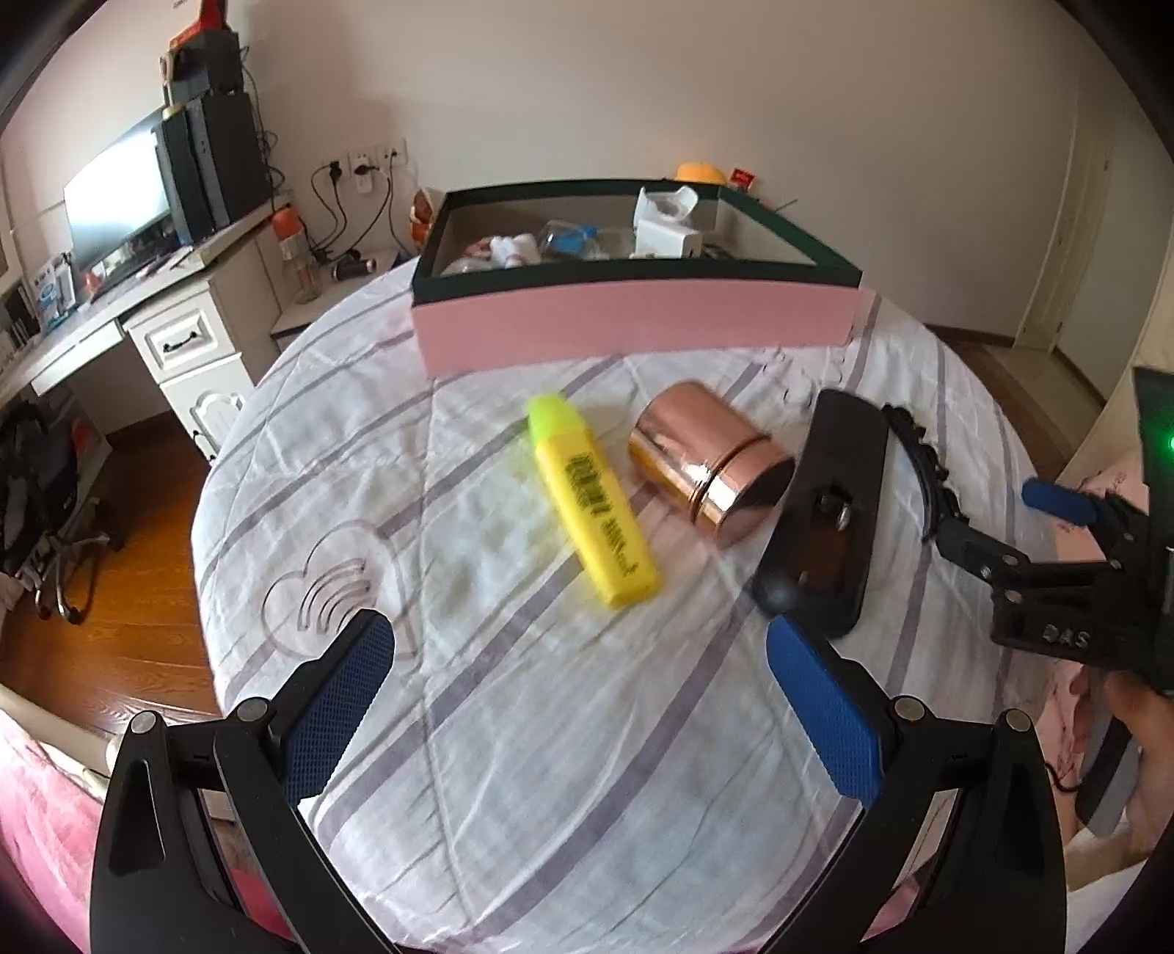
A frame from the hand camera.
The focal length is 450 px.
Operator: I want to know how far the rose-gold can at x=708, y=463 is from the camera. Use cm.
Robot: Approximately 15.3 centimeters.
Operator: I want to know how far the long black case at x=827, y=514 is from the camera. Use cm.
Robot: Approximately 16.4 centimeters.
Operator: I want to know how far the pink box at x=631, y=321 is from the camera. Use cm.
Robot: Approximately 24.0 centimeters.
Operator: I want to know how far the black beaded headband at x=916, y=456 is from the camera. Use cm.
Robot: Approximately 18.8 centimeters.
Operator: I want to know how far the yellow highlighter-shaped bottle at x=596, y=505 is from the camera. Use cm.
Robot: Approximately 16.5 centimeters.
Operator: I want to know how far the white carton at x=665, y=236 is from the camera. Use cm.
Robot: Approximately 30.0 centimeters.
